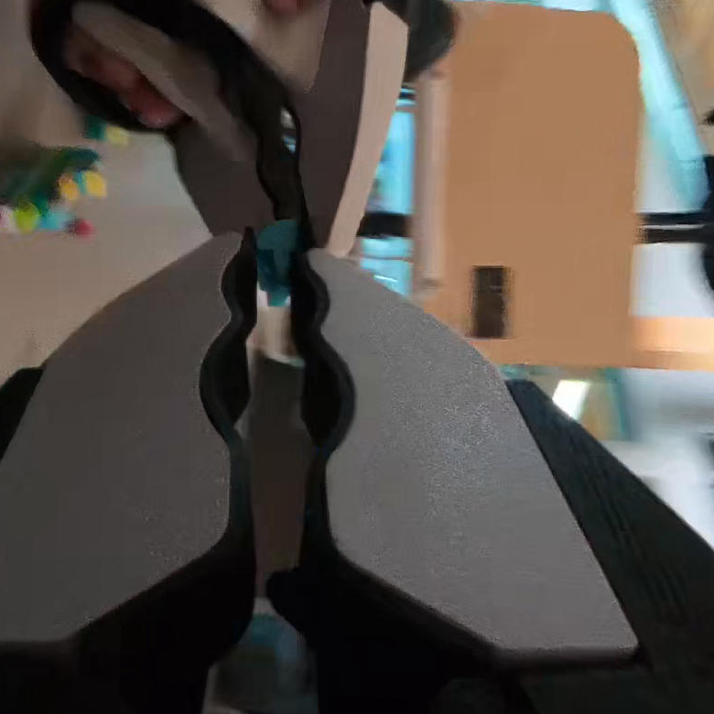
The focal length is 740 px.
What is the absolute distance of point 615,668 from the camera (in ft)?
0.222

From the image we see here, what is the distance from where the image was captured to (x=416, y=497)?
0.264 ft

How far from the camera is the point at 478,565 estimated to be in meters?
0.074

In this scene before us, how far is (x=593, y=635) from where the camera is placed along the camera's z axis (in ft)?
0.228
